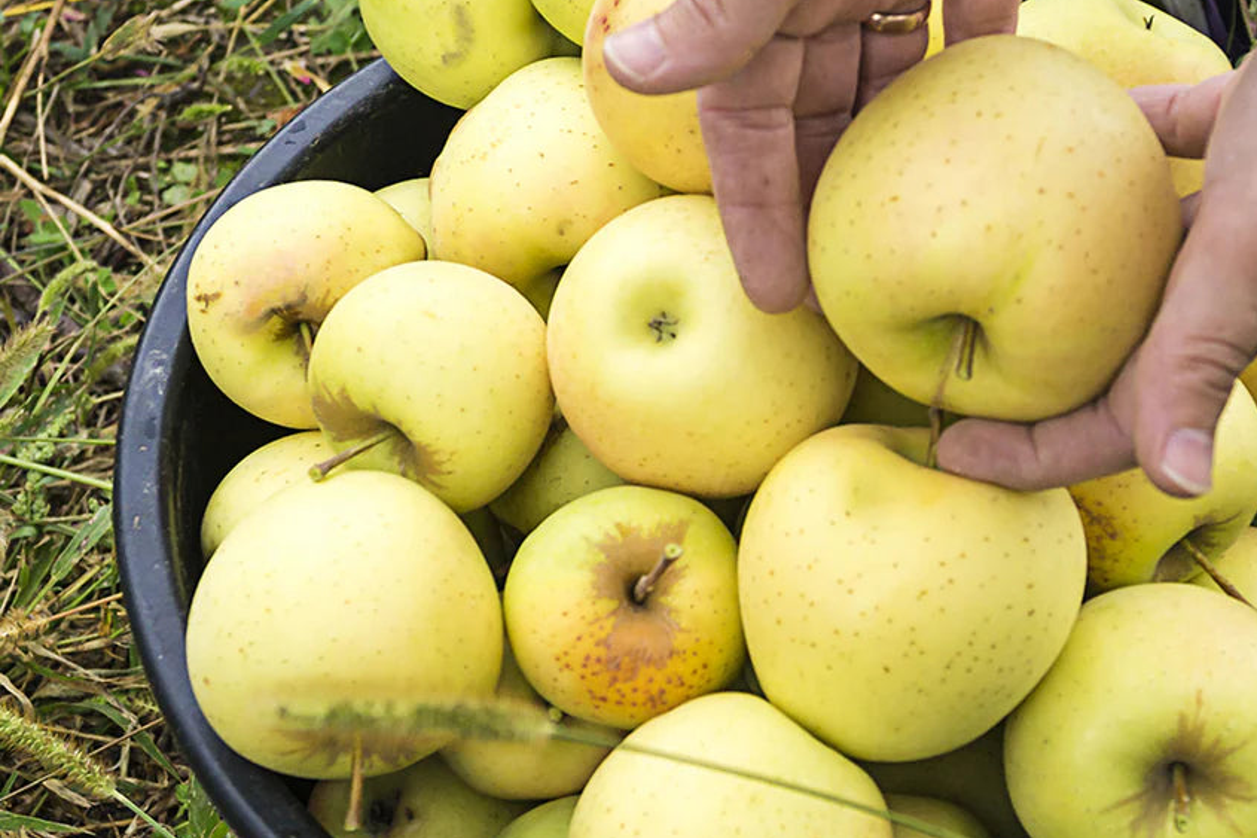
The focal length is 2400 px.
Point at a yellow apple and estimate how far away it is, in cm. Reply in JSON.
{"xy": [995, 229], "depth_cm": 49.8}
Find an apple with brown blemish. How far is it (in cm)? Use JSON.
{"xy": [1171, 746], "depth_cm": 52.8}
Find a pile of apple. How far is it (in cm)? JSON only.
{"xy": [756, 500], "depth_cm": 54.8}
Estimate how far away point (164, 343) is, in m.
0.62
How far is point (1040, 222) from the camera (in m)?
0.50
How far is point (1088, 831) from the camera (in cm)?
52.9
